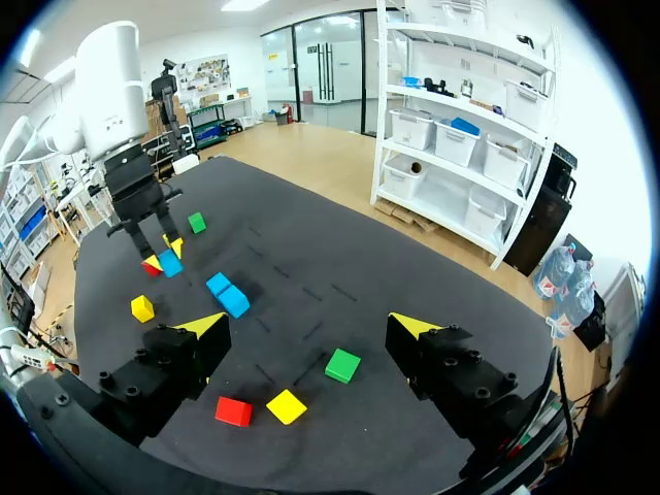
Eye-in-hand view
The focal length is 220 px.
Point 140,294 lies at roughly 30.8 centimetres from the camera.
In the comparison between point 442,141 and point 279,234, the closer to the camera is point 279,234.
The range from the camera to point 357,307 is 29.6 centimetres.
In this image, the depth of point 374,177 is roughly 159.7 centimetres.
